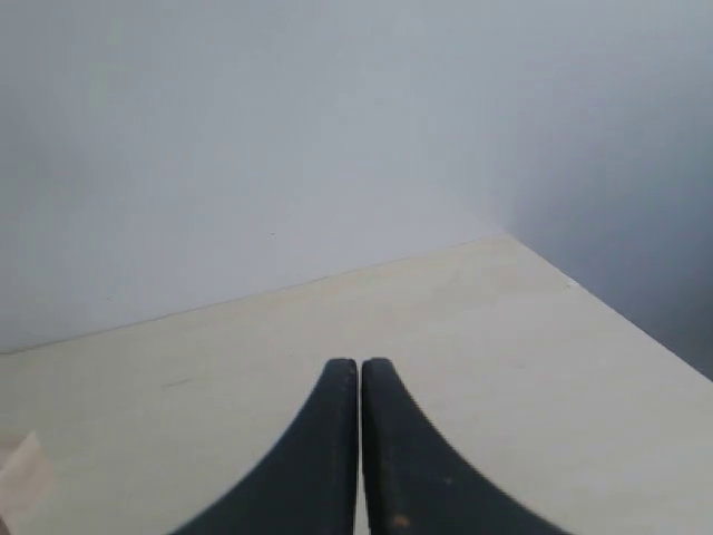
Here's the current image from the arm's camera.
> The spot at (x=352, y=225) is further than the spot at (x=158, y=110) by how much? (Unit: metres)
around 0.131 m
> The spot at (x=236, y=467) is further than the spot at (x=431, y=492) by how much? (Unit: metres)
around 0.396 m
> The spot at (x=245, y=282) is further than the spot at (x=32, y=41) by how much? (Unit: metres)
around 0.186 m
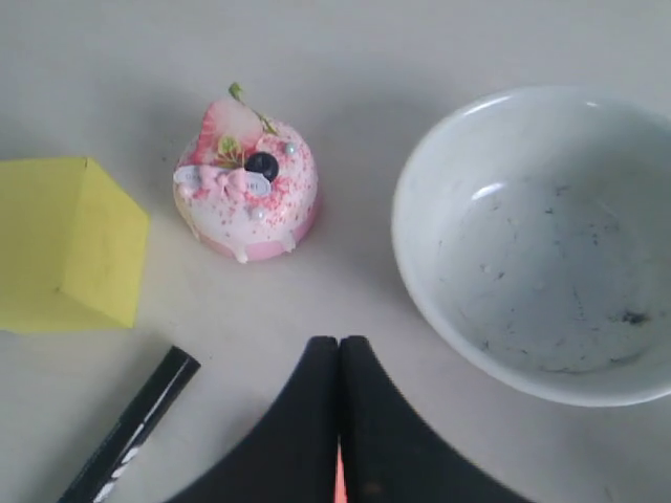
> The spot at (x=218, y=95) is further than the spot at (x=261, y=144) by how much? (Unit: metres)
around 0.074 m
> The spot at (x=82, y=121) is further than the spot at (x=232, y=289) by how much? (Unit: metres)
around 0.053 m
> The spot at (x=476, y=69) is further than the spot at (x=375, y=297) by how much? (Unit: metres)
around 0.048 m
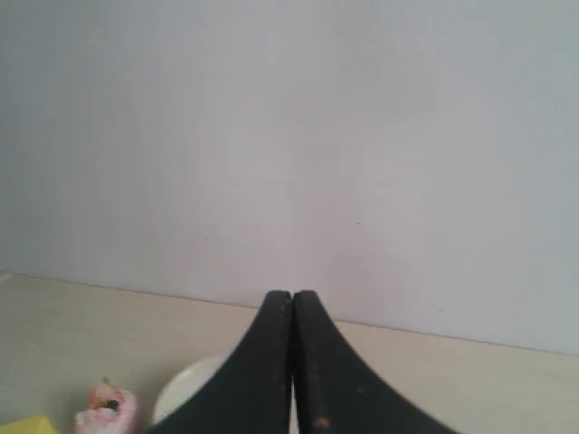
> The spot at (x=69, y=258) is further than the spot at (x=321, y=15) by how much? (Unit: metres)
around 0.301 m
